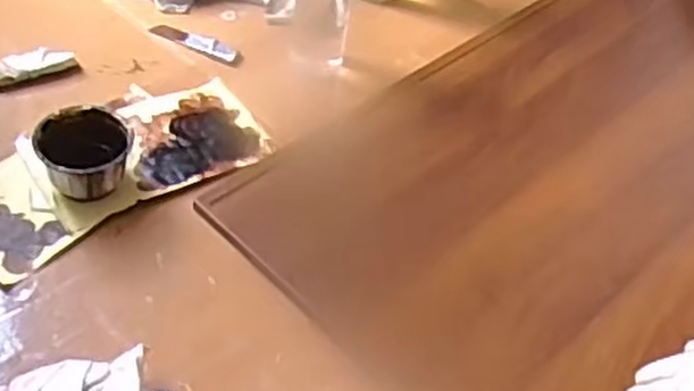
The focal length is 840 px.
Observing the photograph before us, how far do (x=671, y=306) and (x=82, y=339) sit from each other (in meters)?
0.484

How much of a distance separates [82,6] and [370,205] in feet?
1.481

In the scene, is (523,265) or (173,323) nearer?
(173,323)

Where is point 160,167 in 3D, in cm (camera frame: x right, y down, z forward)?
(-17.2, -2.6, 76.2)

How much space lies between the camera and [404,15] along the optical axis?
989 mm

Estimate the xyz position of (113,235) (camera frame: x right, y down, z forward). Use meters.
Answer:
(-0.201, 0.035, 0.708)

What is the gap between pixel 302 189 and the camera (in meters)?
0.748

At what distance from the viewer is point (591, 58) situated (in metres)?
0.978

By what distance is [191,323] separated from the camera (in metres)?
0.658

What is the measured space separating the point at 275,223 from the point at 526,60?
388 millimetres

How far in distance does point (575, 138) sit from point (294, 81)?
11.79 inches

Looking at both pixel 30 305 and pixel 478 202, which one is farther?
pixel 478 202

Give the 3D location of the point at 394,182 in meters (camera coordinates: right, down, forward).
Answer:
(0.042, -0.012, 0.750)

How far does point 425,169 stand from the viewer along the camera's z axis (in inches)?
30.43

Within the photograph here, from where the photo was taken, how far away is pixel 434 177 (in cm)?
77.2

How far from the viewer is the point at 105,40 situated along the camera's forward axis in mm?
901

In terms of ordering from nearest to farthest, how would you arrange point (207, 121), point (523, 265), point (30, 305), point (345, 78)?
point (30, 305) → point (523, 265) → point (207, 121) → point (345, 78)

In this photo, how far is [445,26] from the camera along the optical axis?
0.985m

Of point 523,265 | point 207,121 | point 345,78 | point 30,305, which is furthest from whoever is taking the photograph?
point 345,78

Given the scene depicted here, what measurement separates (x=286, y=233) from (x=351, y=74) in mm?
256

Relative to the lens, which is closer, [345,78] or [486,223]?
[486,223]

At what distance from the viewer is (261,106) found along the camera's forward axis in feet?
2.831

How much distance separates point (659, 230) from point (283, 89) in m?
0.395
